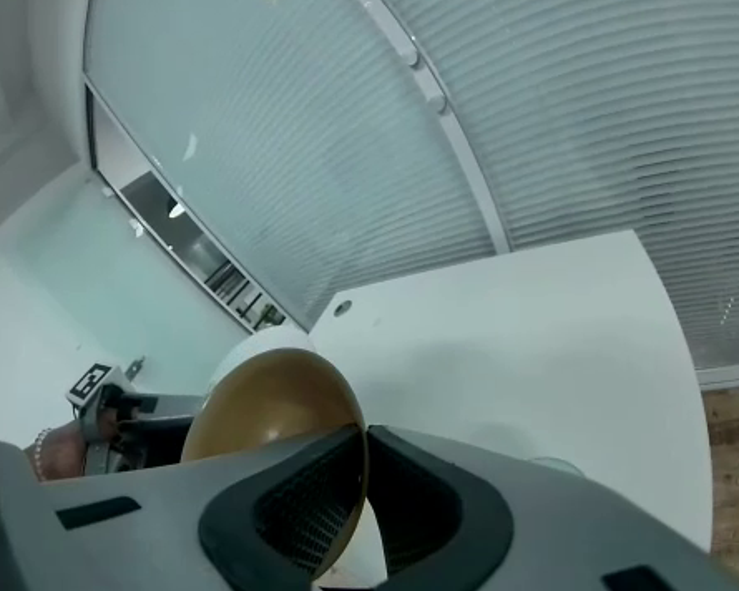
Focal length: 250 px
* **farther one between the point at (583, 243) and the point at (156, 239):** the point at (156, 239)
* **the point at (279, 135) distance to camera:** 0.600 metres
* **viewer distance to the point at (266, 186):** 0.755 metres
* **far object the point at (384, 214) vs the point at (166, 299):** the point at (166, 299)
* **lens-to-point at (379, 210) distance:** 0.666 metres
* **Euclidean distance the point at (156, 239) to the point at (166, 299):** 0.464 metres
